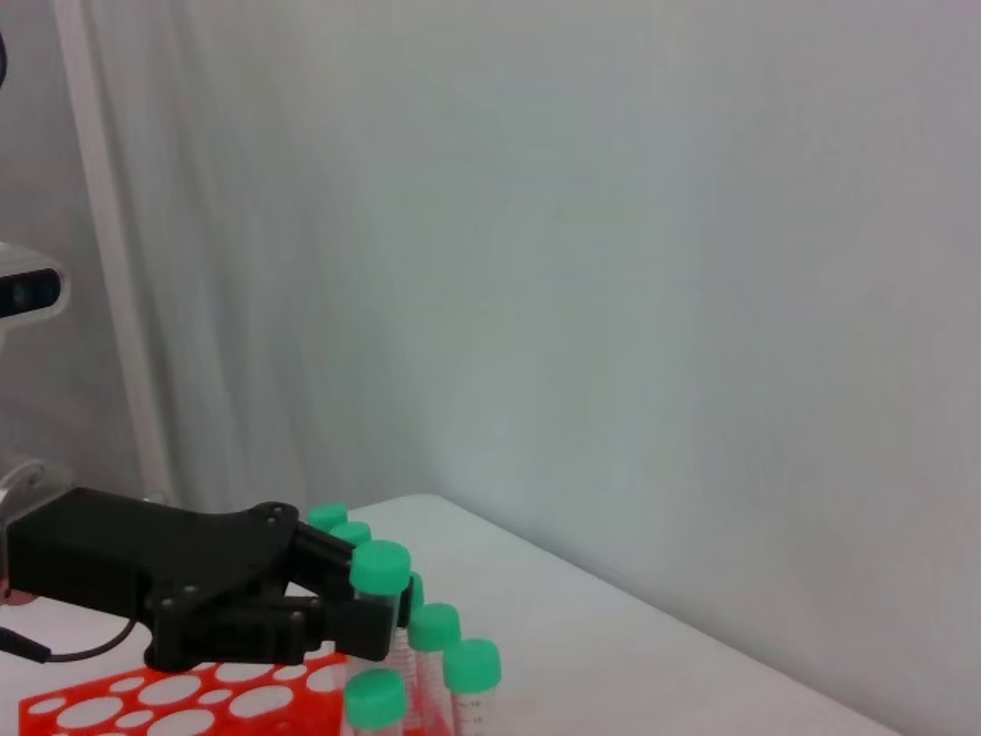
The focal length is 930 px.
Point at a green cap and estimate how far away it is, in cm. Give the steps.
Location: (376, 704)
Edge pixels: (345, 706), (405, 692)
Size in pixels = √((405 - 345)² + (706 - 692)²) = 62 px
Actual size ≈ 2.0 cm
Depth = focal length × actual size / size in pixels = 930 × 2.0 / 62 = 30.0 cm
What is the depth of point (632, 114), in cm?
54.8
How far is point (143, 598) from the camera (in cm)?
30.8
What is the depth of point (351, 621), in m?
0.314
